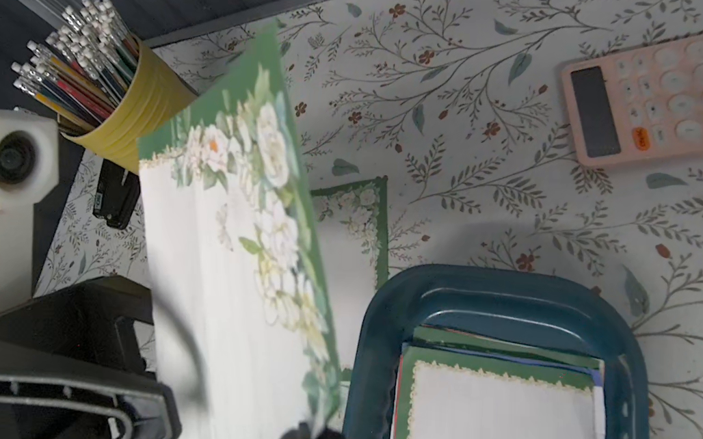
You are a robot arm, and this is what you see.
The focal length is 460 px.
| estimated depth of the box located at (497, 289) | 31.9 cm |
| estimated depth of the pink calculator located at (696, 98) | 33.8 cm |
| estimated depth of the surface at (332, 394) | 9.2 cm |
| estimated depth of the surface at (681, 370) | 30.6 cm |
